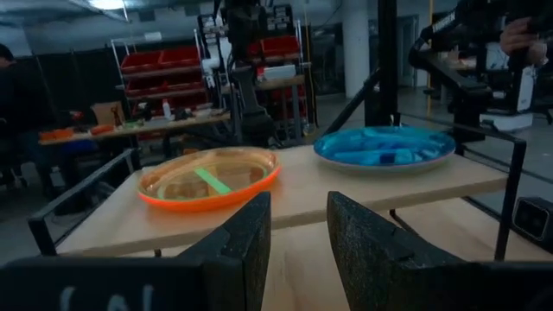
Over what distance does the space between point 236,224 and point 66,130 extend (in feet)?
12.145

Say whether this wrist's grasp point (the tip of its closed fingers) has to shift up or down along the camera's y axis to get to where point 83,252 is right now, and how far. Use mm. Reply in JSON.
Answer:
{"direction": "down", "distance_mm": 55}

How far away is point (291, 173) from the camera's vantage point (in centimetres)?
31.7

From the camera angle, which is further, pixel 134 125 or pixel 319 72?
pixel 319 72

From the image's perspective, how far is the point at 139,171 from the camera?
1.306 feet

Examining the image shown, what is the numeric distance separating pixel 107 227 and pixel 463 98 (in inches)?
34.61

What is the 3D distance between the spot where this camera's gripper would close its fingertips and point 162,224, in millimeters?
176

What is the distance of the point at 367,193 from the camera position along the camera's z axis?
9.99 inches

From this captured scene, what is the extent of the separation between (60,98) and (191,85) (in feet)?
5.959

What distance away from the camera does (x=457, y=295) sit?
42mm

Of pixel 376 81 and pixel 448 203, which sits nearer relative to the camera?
pixel 448 203

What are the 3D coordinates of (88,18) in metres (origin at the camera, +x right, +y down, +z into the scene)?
(-2.690, -1.988, 3.914)

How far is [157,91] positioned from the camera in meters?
3.639

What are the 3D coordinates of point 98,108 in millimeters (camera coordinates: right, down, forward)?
(-2059, -577, 3161)

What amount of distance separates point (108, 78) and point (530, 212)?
177.65 inches

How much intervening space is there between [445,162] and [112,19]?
192.72 inches

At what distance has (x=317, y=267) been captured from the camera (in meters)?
0.370

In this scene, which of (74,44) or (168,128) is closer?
(168,128)

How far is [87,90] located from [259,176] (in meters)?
4.438

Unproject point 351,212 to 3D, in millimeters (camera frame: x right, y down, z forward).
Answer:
(22, 16, 85)

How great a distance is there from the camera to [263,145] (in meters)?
0.784

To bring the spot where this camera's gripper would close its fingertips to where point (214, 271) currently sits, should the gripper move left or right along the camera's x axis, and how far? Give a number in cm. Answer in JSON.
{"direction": "left", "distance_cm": 1.9}

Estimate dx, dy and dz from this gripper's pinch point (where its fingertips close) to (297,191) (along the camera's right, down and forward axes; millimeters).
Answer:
(8, 12, 163)

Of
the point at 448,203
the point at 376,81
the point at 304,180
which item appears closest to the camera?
the point at 304,180

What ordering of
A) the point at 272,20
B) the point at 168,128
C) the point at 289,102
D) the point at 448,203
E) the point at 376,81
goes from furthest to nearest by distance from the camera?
the point at 289,102, the point at 168,128, the point at 376,81, the point at 272,20, the point at 448,203

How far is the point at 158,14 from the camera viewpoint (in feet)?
13.194

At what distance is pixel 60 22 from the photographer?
3.876 metres
